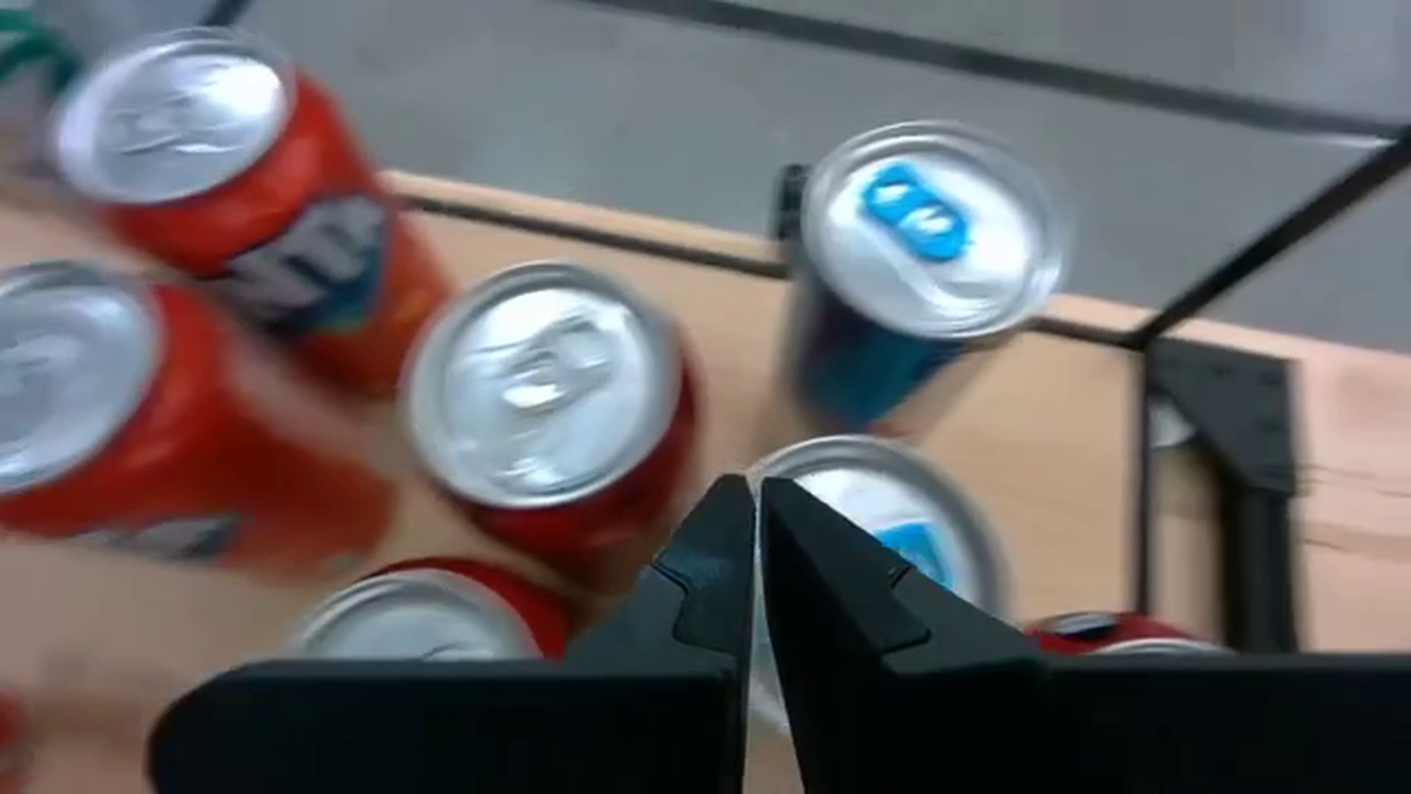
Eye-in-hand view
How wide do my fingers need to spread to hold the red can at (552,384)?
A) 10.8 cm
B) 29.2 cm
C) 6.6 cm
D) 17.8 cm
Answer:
C)
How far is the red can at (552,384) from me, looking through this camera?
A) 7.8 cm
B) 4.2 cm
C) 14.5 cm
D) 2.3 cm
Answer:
C)
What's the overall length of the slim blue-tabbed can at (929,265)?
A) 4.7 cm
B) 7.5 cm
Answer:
B)
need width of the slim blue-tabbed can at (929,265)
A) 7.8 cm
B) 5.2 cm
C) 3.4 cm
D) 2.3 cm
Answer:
B)
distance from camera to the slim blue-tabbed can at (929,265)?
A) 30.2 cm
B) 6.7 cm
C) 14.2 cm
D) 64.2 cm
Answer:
C)
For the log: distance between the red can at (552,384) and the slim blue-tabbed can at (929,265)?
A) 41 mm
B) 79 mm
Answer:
B)
